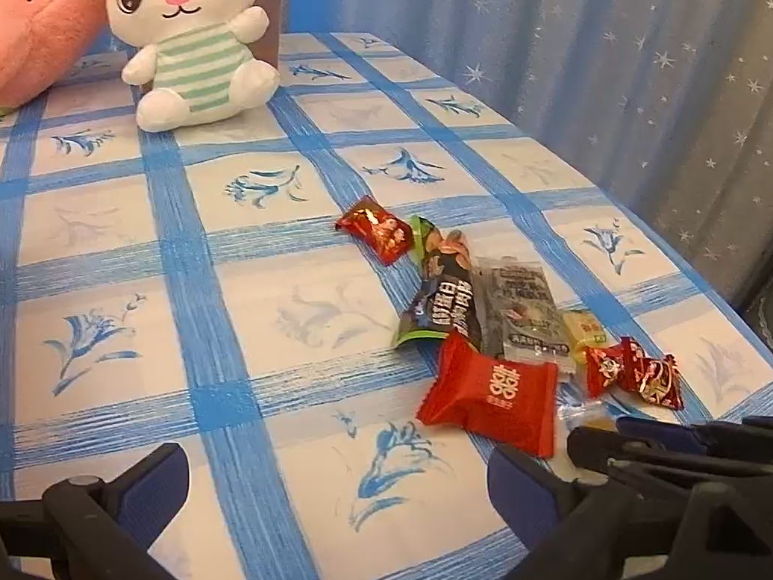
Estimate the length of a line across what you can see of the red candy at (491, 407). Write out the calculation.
Real size ≈ 3.5 cm
Edges: (484, 435), (505, 360)
Size in pixels = sqrt((505 - 484)^2 + (435 - 360)^2) = 78 px
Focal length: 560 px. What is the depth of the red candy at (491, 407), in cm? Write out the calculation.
Depth = focal length * real size / size in pixels = 560 * 3.5 / 78 = 25.1 cm
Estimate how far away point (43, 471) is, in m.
0.21
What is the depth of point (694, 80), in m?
0.79
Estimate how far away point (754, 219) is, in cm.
93.9
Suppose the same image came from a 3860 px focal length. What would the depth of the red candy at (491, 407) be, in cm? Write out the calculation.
Depth = focal length * real size / size in pixels = 3860 * 3.5 / 78 = 173.2 cm
